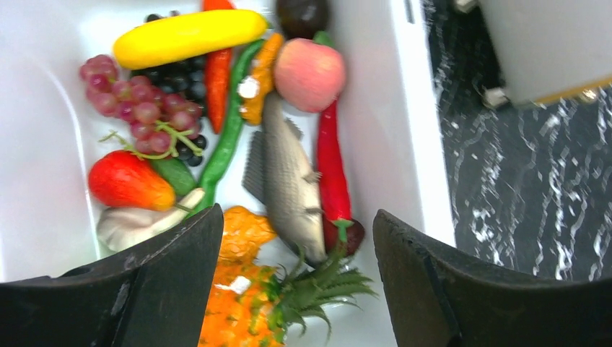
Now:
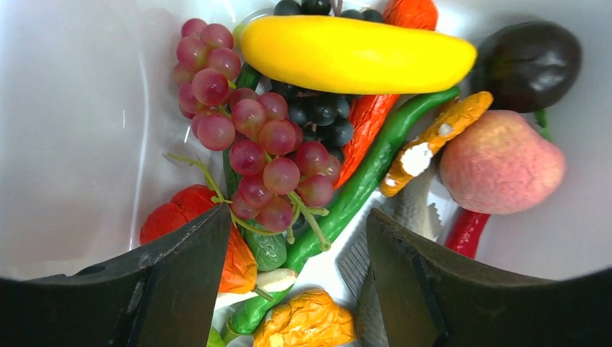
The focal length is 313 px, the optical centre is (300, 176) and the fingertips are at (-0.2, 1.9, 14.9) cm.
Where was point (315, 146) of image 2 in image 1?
[171, 96]
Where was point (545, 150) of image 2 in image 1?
[313, 49]
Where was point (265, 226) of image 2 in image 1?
[154, 149]
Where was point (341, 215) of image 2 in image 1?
[225, 144]
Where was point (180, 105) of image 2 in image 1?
[92, 105]
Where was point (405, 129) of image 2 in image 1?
[241, 75]
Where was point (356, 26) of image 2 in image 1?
[174, 19]
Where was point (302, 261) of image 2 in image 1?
[210, 183]
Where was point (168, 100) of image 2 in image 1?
[87, 107]
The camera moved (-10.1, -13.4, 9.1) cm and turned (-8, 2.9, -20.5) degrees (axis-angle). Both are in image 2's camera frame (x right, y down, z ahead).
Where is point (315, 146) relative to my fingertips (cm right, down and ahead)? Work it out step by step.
Match in image 1: (171, 96)
Lens distortion: small
Without the rotation = (171, 96) rotated by (8, -2.9, 20.5) degrees = (192, -1)
Disparity in y = -1 - 146 = -147 px
Pixels from centre = -1 - 176 = -177 px
Depth = (focal length · move down - pixels from centre · move ahead) / disparity = (313 · (-13.4) - (-177) · 9.1) / (-147) = (-4194.2 - (-1610.7)) / (-147) = -2583.5 / (-147) = 17.6 cm
Right of the camera = (x - centre x) · depth / focal length = (315 - 300) · 17.6 / 313 = 0.8 cm
Down from the camera = (y - centre y) · depth / focal length = (146 - 176) · 17.6 / 313 = -1.7 cm
Offset = (right, down, depth) - fingertips = (0.8, -1.7, 17.6) - (-0.2, 1.9, 14.9) = (1.0, -3.6, 2.7) cm
Between the fingers? no
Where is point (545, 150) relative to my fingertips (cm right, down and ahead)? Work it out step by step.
Match in image 1: (313, 49)
Lens distortion: small
Without the rotation = (313, 49) rotated by (8, -2.9, 20.5) degrees = (352, 7)
Disparity in x = 352 - 545 = -193 px
Pixels from centre = 352 - 300 = 52 px
Depth = (focal length · move right - pixels from centre · move ahead) / disparity = (313 · (-10.1) - 52 · 9.1) / (-193) = (-3161.3 - 473.2) / (-193) = -3634.5 / (-193) = 18.8 cm
Right of the camera ≈ 14.9 cm
Down from the camera ≈ -1.6 cm
Offset = (right, down, depth) - fingertips = (14.9, -1.6, 18.8) - (-0.2, 1.9, 14.9) = (15.1, -3.5, 3.9) cm
Between the fingers? no
